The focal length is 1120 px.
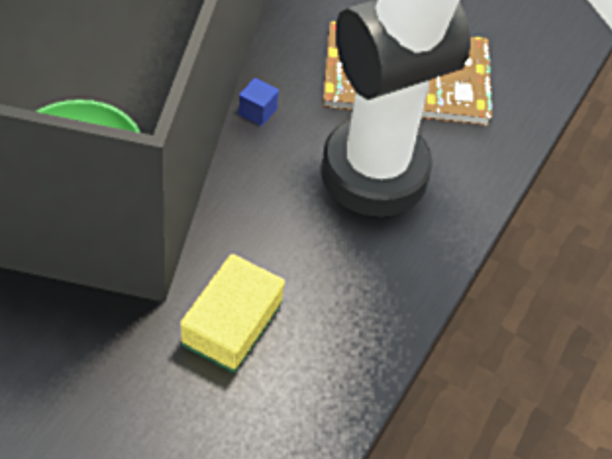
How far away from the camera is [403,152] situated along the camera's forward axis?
42.71 inches

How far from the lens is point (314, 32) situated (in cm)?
127.6

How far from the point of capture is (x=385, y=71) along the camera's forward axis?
0.957 metres

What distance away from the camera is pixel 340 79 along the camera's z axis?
121.7 centimetres

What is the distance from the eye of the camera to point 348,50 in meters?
1.001
